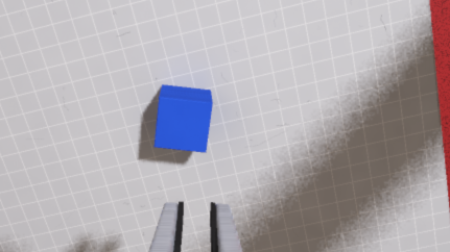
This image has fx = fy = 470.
Query: fingertips to the cube at (183,119), full move in tool frame pls
(Unit: cm) Round it.
Result: Go 1 centimetre to the left, 0 centimetres up and 10 centimetres forward.
Query: whats the distance to the point at (440,161) from the gripper fingers
(Unit: cm) Round it.
Result: roughly 21 centimetres
